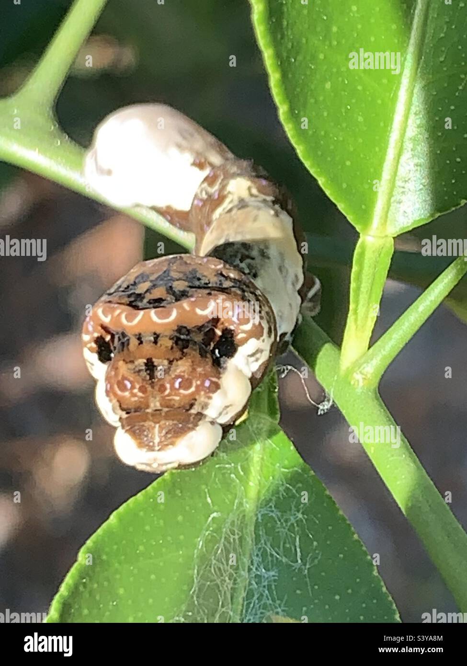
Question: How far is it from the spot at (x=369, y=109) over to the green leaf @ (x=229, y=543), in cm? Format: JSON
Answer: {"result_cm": 3.2}

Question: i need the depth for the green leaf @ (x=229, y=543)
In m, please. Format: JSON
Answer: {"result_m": 0.091}

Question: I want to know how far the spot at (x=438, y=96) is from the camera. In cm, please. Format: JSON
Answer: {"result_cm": 8.1}

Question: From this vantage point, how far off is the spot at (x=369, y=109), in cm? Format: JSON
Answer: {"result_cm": 8.1}

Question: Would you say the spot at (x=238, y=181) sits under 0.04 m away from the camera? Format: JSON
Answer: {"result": false}

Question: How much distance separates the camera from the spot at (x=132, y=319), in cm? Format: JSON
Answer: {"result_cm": 7.5}

